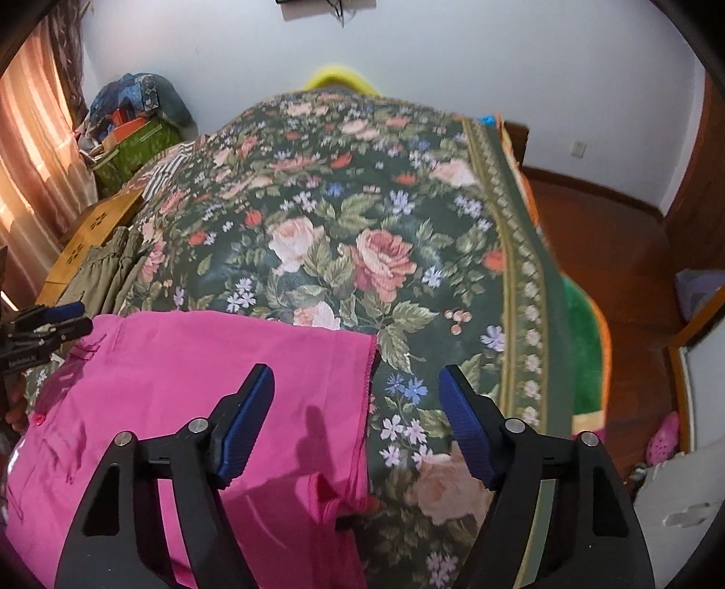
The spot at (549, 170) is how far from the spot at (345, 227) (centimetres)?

157.8 cm

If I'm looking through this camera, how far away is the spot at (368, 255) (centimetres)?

22.9 cm

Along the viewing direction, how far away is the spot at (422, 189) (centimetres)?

25.8 cm

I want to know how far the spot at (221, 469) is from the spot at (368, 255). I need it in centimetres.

19.4 cm

